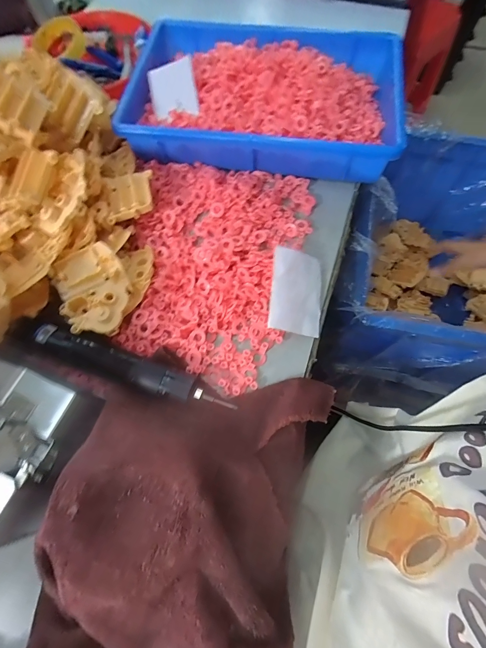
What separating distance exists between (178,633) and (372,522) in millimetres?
166

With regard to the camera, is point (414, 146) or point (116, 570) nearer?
point (116, 570)

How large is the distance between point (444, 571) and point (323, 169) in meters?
0.415

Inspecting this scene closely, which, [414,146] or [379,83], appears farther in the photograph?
[414,146]

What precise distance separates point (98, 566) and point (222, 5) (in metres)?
0.941

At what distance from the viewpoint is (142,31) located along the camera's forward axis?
0.533 meters

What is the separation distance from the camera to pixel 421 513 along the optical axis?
223 mm

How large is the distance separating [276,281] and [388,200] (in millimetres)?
338

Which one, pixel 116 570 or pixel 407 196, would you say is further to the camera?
pixel 407 196

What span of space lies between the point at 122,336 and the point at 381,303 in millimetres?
521

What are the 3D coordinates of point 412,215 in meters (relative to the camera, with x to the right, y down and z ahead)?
(0.411, -0.263, 0.756)

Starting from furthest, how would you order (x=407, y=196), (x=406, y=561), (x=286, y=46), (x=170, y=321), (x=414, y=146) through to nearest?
(x=407, y=196), (x=414, y=146), (x=286, y=46), (x=170, y=321), (x=406, y=561)

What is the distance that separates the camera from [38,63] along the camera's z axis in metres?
0.350

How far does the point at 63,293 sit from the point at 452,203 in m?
0.772

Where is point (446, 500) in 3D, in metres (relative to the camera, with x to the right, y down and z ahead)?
(0.142, 0.124, 0.219)

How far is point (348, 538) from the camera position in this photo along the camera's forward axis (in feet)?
0.943

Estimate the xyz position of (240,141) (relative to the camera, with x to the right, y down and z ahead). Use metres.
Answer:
(-0.003, -0.223, 0.381)

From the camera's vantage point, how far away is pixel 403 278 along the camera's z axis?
718 mm

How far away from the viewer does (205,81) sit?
437 millimetres

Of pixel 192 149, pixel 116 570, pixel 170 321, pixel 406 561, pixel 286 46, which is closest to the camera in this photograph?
pixel 406 561

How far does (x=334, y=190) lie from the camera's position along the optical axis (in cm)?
43.3

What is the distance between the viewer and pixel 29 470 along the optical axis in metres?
0.241

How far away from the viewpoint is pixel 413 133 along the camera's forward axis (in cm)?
58.3
